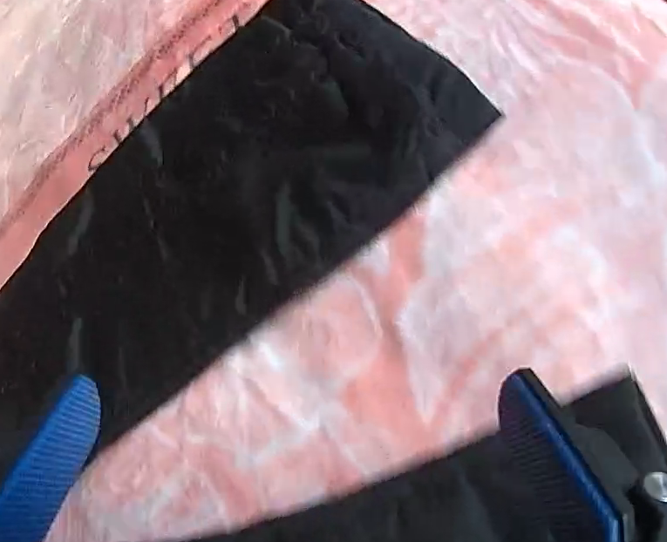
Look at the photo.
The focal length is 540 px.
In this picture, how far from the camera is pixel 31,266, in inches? About 16.0 inches.
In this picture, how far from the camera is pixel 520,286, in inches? About 8.8 inches.
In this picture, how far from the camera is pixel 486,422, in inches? About 8.3 inches.
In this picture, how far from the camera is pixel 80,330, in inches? About 13.3 inches.
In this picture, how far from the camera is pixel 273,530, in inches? About 9.0 inches.
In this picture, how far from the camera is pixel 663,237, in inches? About 7.8 inches.
